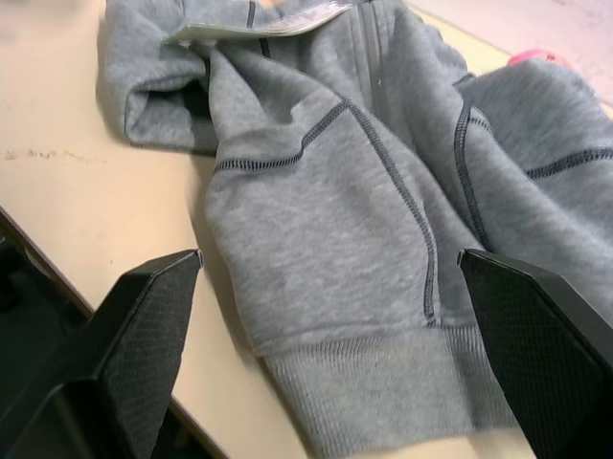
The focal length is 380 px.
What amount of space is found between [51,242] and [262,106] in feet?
0.410

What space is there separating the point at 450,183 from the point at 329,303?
0.095m

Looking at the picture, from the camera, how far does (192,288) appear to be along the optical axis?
0.316 feet

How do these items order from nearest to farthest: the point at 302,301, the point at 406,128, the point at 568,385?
the point at 568,385 → the point at 302,301 → the point at 406,128

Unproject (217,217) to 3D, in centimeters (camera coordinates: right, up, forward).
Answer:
(-3.5, 0.5, 15.7)

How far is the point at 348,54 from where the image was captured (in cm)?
25.7

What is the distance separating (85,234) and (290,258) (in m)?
0.091

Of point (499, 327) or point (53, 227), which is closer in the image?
point (499, 327)

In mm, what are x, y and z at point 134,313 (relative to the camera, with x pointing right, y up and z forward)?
(-29, -15, 65)

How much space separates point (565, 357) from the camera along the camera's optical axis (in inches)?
2.47

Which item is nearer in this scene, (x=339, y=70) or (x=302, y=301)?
(x=302, y=301)

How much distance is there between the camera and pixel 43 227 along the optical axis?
0.524 ft

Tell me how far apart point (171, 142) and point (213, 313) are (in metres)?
0.095

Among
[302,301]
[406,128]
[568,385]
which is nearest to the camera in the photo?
[568,385]

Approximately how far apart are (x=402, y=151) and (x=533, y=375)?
0.139 m

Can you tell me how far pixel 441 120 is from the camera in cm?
20.0

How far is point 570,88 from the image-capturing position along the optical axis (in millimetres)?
186

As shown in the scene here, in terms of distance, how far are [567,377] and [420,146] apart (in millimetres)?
162

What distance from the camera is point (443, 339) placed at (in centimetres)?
16.1

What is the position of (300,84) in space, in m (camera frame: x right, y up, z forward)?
(-0.001, 0.080, 0.208)

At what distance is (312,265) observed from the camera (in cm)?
14.7

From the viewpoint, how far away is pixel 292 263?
0.146 metres

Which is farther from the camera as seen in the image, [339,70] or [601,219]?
[339,70]
